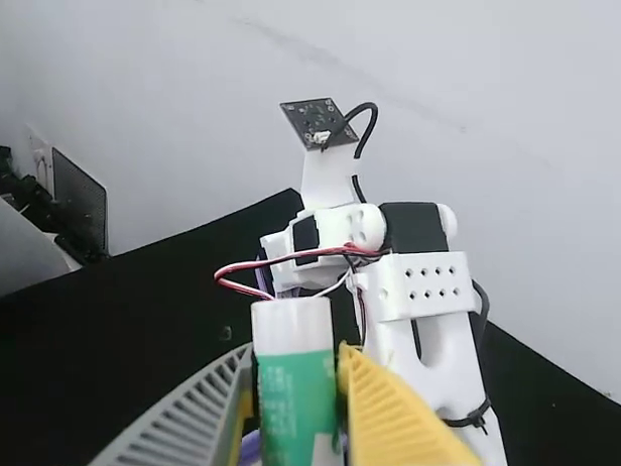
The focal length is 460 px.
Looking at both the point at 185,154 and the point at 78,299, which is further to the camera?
the point at 185,154

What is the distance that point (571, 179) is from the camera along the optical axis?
485 millimetres

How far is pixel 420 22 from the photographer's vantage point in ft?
1.70

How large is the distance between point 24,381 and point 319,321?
0.41 meters

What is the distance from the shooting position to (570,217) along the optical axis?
0.50 meters

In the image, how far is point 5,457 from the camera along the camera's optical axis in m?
0.36

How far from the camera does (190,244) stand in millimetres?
586

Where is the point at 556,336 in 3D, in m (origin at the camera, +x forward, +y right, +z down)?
(0.557, 0.292, 0.123)

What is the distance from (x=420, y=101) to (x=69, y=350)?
471 mm

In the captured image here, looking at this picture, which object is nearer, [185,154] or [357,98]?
[357,98]

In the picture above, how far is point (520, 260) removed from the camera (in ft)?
1.81

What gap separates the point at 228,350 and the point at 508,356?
1.097 ft

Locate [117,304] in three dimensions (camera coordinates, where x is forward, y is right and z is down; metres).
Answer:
(0.495, -0.210, 0.077)

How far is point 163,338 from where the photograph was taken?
0.47 m

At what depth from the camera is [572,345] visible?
0.55 m

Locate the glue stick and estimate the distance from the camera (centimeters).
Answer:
(294,397), 11.2 centimeters

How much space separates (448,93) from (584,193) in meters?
0.18
